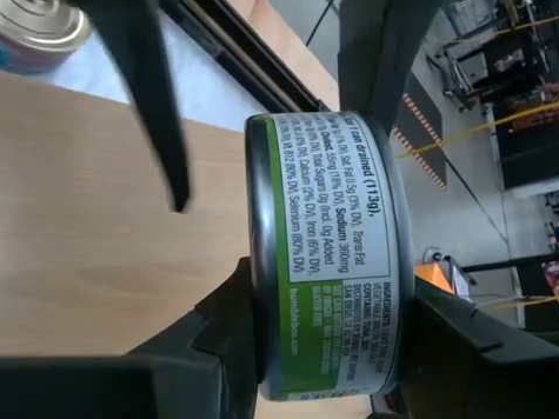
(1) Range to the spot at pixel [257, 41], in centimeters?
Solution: 48.0 cm.
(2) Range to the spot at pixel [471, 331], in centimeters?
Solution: 6.5 cm.
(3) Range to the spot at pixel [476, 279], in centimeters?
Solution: 331.8 cm.
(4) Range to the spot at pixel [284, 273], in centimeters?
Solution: 8.1 cm.
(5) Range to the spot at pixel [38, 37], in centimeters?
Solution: 26.4 cm.
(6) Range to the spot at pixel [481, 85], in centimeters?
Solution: 421.6 cm.
